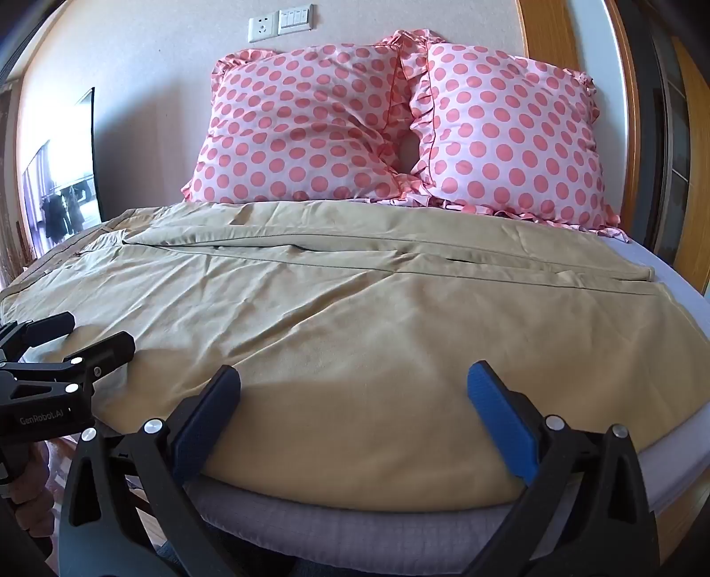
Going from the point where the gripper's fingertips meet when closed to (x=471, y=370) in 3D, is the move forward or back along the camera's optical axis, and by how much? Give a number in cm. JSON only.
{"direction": "back", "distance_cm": 2.3}

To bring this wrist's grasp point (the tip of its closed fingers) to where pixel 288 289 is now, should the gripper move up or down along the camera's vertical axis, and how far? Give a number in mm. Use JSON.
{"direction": "up", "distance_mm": 36}

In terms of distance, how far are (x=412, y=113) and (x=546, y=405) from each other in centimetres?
58.0

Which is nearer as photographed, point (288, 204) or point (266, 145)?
point (288, 204)

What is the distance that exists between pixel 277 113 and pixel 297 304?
45.4 centimetres

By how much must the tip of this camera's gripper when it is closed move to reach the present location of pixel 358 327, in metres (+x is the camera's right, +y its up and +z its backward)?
(0.001, 0.015, -0.022)

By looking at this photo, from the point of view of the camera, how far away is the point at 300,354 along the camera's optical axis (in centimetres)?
13.2

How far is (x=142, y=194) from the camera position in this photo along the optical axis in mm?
696

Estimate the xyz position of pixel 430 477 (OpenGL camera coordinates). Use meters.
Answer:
(0.026, -0.065, -0.075)

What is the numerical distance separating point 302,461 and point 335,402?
0.030m

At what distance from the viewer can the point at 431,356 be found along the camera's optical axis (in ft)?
0.426

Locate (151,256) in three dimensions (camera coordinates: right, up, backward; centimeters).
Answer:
(-23.9, 3.8, -25.6)

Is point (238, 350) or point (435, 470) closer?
point (435, 470)

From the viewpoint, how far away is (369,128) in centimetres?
47.1

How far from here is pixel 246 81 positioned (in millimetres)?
439

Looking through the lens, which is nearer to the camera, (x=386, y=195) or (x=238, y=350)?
(x=238, y=350)

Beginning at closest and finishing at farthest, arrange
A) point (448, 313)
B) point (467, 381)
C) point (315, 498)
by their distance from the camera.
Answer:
point (315, 498), point (467, 381), point (448, 313)

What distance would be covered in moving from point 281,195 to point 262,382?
392 mm

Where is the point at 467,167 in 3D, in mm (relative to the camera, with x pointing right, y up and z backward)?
(181, 193, -379)

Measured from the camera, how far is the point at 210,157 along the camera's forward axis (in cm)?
44.2

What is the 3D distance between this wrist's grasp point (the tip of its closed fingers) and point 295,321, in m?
0.048

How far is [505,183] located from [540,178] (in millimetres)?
66

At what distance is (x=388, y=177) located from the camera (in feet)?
1.483

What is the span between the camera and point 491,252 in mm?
227

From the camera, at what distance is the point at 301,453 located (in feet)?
0.281

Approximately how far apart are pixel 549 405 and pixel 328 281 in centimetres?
16.1

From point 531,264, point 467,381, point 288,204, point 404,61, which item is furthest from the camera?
point 404,61
